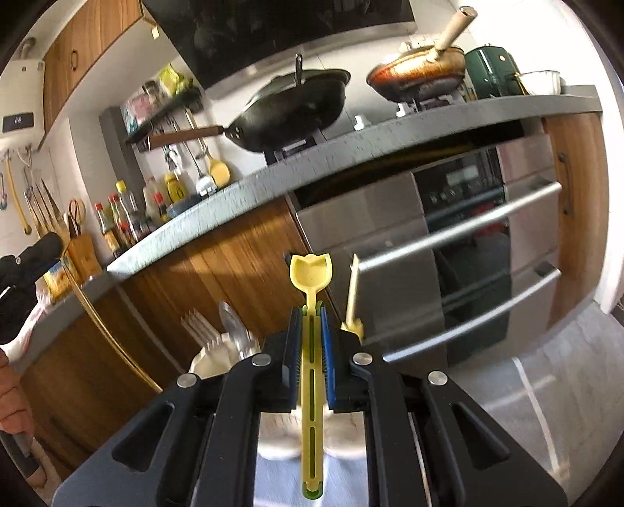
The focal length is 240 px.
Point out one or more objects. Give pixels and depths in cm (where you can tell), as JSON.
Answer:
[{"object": "steel oven", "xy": [468, 249], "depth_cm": 38.2}, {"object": "yellow spoon", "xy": [311, 273], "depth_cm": 14.0}, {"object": "white holder", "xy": [218, 357], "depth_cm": 22.6}, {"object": "yellow stick", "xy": [354, 296]}, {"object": "metal spoon", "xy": [230, 318], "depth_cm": 19.1}]

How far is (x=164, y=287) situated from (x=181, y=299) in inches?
1.92

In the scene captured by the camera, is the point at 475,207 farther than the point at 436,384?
Yes

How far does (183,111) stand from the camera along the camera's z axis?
75.5cm

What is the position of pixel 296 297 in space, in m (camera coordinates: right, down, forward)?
(-0.023, 0.077, 0.435)

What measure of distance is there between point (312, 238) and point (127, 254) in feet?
1.25

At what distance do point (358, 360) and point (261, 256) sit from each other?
347 millimetres

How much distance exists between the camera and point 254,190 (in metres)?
0.34

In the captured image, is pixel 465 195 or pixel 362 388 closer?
pixel 362 388

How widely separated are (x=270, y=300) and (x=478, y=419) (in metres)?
0.42

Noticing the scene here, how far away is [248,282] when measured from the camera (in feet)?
1.41

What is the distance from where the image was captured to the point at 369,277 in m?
0.41

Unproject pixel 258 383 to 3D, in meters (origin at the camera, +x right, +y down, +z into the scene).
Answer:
(-0.016, 0.042, 0.069)

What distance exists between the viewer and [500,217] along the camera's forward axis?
30.8 cm

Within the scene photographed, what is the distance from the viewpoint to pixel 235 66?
64.6 cm

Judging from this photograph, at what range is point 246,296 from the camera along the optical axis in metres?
0.44

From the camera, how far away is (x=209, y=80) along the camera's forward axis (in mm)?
661

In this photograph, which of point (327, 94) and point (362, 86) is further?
point (362, 86)
